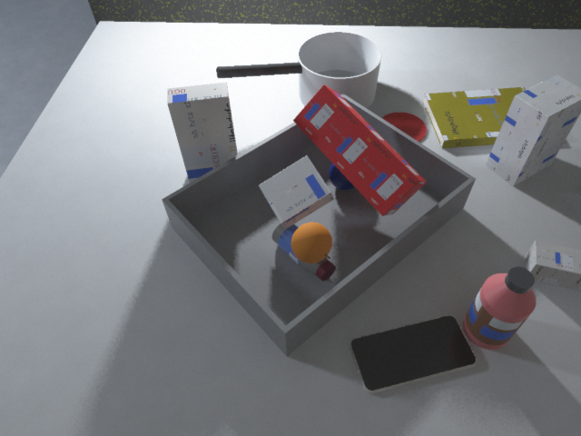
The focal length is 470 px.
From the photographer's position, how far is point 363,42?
984 millimetres

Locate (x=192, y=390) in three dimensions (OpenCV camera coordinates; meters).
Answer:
(-0.130, 0.229, 0.620)

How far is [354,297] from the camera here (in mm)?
690

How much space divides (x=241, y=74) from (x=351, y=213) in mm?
339

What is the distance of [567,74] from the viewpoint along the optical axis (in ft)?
3.395

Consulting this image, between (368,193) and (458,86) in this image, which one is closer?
(368,193)

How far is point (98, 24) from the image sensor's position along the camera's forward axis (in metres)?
1.219

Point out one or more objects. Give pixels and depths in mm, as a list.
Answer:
- book (468, 115): 925 mm
- box (296, 192): 710 mm

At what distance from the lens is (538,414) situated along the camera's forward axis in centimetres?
59.1

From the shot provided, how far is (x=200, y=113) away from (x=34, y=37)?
87.23 inches

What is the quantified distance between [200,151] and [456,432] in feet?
1.855

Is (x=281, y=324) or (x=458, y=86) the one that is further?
(x=458, y=86)

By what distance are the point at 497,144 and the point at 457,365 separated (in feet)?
1.334

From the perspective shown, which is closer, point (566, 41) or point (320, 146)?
point (320, 146)

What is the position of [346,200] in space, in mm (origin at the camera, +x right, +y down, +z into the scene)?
(98, -31, 817)

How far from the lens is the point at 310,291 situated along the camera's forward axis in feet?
2.316

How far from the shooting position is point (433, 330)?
0.656 metres

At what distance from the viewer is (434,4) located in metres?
1.129
